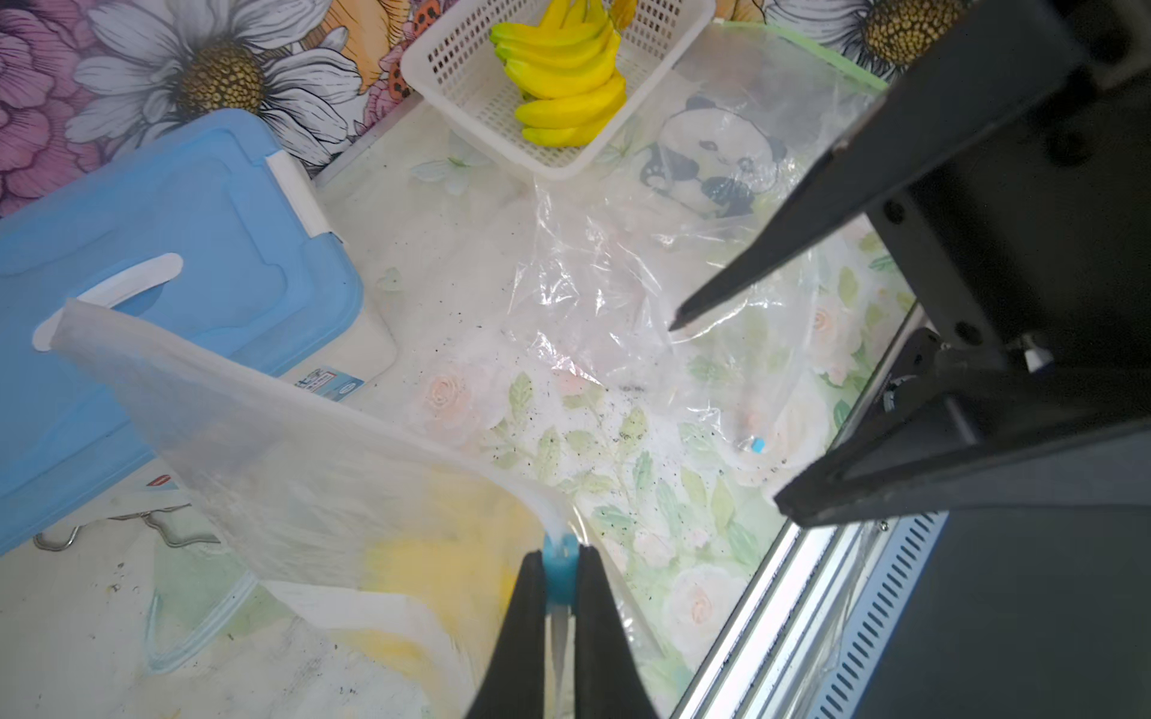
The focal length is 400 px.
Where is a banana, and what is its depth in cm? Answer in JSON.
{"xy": [573, 111], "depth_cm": 51.8}
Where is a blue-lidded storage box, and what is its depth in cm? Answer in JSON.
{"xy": [198, 218], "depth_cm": 34.1}
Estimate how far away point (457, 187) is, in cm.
56.2
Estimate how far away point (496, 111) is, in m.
0.595
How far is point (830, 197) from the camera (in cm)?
9.3
